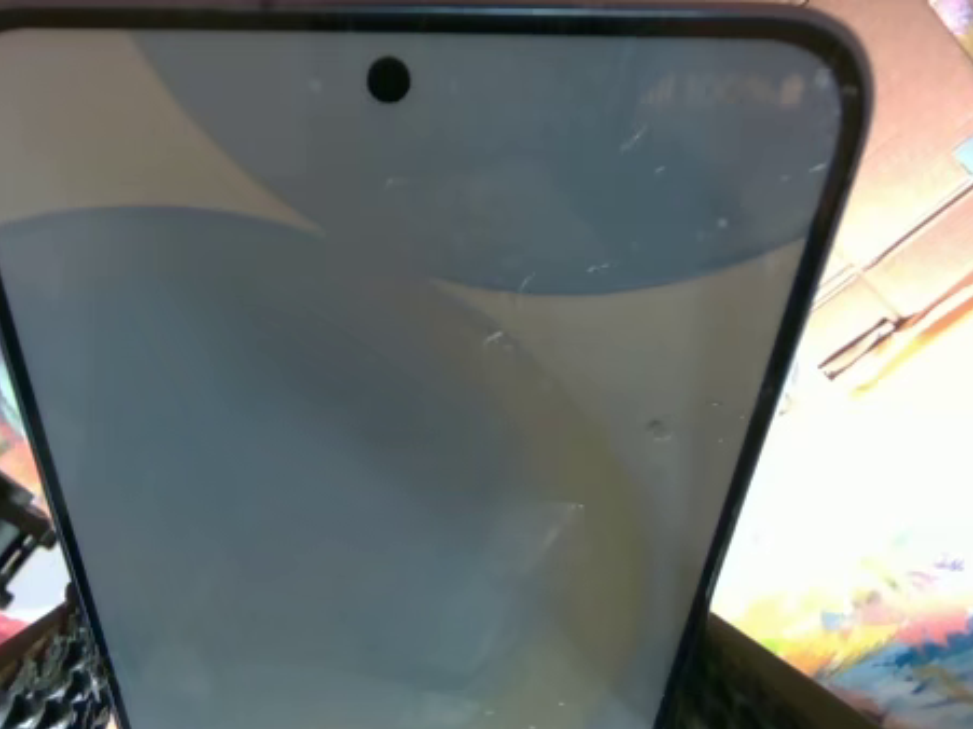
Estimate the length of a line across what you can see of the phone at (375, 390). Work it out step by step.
Real size ~ 7.7 cm
Edges: (15, 389), (776, 392)
Apparent size = sqrt((776 - 15)**2 + (392 - 389)**2) = 761 px
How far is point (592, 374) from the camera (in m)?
0.069
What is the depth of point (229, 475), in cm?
7.7
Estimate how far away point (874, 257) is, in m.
0.891
